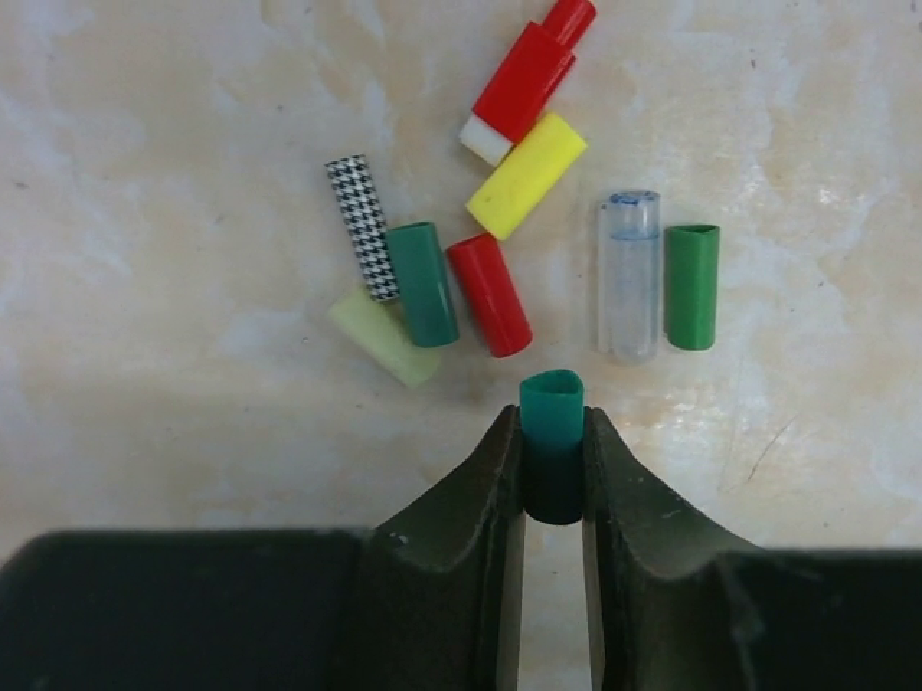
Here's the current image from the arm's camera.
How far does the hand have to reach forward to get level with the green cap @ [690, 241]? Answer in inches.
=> 1.3
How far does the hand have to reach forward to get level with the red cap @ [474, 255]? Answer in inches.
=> 1.3
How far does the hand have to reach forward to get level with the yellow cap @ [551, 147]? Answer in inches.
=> 1.7
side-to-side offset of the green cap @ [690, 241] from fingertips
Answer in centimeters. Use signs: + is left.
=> -3.2
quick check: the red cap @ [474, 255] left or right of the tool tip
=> left
